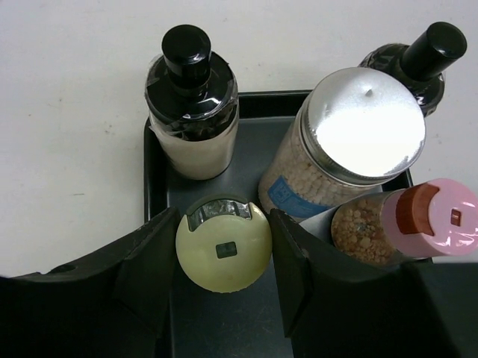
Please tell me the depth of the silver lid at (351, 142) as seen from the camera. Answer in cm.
13.1 cm.
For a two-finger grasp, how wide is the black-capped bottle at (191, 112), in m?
The black-capped bottle at (191, 112): about 0.056 m.
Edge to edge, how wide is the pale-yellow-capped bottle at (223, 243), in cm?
Looks like 4.7 cm.
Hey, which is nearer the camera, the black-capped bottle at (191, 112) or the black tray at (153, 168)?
The black-capped bottle.
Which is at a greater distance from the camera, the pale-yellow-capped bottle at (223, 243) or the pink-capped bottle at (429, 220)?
The farther one is the pink-capped bottle.
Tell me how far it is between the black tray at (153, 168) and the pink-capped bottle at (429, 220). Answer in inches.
Around 8.2 in, point to point.
